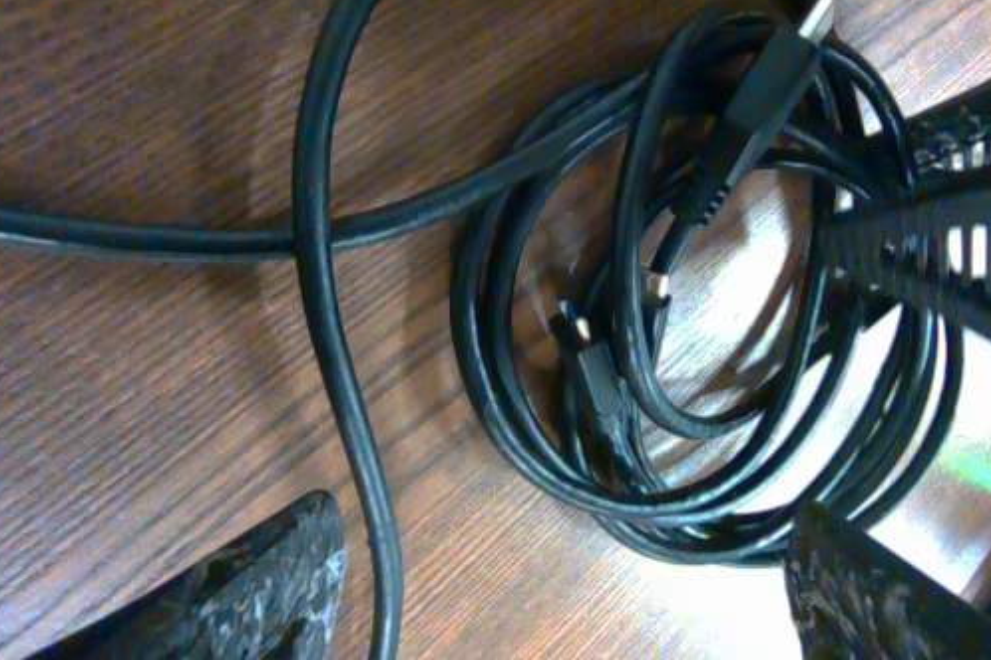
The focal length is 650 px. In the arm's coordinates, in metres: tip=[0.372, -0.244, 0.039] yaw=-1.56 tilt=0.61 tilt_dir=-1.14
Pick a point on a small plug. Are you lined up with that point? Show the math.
Small plug: pixel (783, 72)
Spot straight below the gripper: (445, 417)
Error right in the image ~ 0.065 m
Error up in the image ~ 0.072 m
Image right, in the arm's axes = (cos(yaw), sin(yaw)) = (cos(-1.56), sin(-1.56)) = (0.011, -1.000)
Image up, in the arm's axes = (-sin(yaw), cos(yaw)) = (1.000, 0.011)
Move = error right * image right + error up * image up = 0.065 * (0.011, -1.000) + 0.072 * (1.000, 0.011) = (0.073, -0.064) m
Goal = tip + move = (0.372, -0.244) + (0.073, -0.064) = (0.445, -0.308) m
Distance to move = sqrt(0.073**2 + (-0.064)**2) = 0.097 m
Lined up (within 0.02 m)? 0.097 >= 0.02, so no
